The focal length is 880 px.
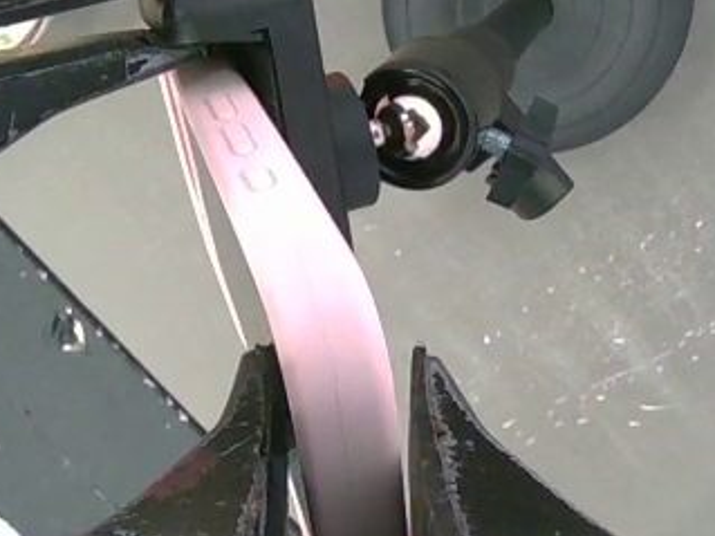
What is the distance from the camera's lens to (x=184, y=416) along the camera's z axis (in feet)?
1.394

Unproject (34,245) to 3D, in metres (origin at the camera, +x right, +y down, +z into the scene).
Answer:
(-0.150, -0.011, 0.415)

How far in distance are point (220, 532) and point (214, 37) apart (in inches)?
3.41

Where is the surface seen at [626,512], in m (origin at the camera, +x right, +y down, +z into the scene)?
(0.124, 0.112, 0.400)

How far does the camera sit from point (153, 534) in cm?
7.8

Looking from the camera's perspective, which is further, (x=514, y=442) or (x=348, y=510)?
(x=514, y=442)

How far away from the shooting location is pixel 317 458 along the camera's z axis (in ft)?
0.325

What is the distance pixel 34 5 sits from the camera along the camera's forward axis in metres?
0.123

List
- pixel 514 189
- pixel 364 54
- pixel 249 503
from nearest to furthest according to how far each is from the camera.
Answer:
pixel 249 503 → pixel 514 189 → pixel 364 54

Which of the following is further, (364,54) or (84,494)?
(84,494)

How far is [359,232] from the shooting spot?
1.264ft

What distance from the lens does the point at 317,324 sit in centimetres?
9.6

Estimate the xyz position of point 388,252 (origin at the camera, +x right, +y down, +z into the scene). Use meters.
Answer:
(0.014, -0.007, 0.386)

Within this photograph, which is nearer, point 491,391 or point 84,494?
point 491,391

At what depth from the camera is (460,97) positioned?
0.171 m

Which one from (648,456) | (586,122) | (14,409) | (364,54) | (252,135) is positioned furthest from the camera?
(14,409)

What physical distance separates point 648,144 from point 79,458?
0.999ft

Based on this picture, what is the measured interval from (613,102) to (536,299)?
0.096m

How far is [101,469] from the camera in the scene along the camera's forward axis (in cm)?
43.7

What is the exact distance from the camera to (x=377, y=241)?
385 millimetres

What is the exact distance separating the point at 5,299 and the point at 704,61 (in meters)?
0.329

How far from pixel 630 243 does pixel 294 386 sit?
11.70 inches

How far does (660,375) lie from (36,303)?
0.288 meters
